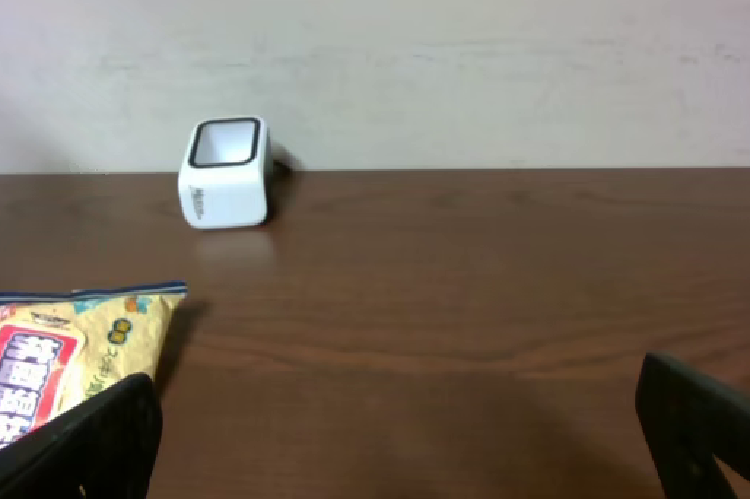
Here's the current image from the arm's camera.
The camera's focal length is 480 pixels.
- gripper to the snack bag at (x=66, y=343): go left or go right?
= left
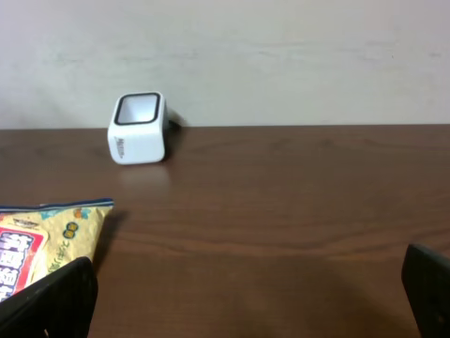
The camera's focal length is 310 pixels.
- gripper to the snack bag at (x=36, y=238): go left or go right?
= left
